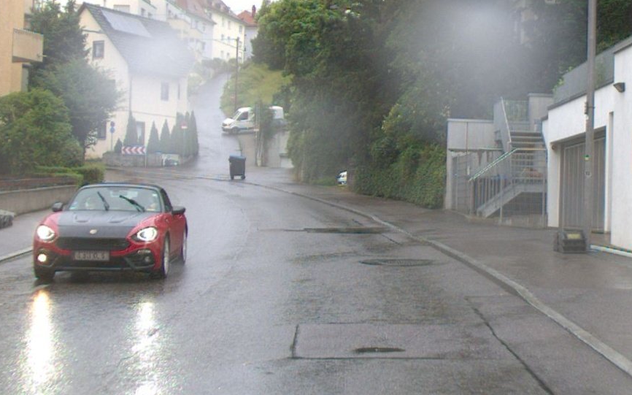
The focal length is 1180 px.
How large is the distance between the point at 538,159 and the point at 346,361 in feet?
95.1

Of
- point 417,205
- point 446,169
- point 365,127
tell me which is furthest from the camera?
point 365,127

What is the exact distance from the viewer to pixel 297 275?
55.6ft

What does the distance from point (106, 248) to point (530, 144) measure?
2399 cm

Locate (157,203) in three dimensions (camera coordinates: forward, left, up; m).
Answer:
(16.33, 2.15, -0.07)

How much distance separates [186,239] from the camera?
60.9 ft

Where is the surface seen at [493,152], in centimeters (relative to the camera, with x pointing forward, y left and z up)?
(3782, -575, 140)

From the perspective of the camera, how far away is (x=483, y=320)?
11832 mm

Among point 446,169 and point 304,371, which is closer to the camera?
point 304,371

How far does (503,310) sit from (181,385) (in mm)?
5283

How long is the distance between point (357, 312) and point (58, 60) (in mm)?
53592

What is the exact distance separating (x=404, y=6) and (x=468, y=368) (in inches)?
1349

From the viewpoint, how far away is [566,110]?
30.8 m

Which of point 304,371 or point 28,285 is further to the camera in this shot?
point 28,285

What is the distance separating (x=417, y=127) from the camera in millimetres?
43017

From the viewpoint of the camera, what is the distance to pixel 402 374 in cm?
875

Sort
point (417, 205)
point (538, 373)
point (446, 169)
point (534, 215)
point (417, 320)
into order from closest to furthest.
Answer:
point (538, 373) → point (417, 320) → point (534, 215) → point (446, 169) → point (417, 205)

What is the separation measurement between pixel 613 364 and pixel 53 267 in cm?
976

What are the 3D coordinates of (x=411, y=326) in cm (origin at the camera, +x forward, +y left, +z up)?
(1149, -93, -120)

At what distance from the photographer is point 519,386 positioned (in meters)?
8.45

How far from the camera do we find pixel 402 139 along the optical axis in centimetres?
4530

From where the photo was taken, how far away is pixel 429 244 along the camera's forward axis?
23.8 meters

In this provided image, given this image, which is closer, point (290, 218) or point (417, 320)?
point (417, 320)
